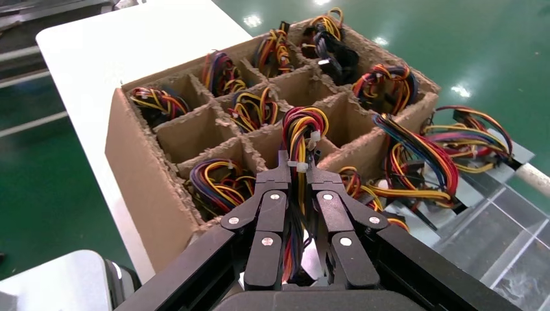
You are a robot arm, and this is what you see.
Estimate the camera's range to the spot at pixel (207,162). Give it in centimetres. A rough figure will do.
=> 34 centimetres
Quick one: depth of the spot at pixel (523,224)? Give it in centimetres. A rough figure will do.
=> 45 centimetres
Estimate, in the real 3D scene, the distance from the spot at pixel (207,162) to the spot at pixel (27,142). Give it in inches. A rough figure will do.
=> 70 inches
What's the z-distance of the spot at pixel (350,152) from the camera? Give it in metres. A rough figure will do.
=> 0.34 metres
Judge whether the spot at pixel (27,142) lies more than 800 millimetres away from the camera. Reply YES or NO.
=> YES
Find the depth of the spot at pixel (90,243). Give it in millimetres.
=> 1265 millimetres
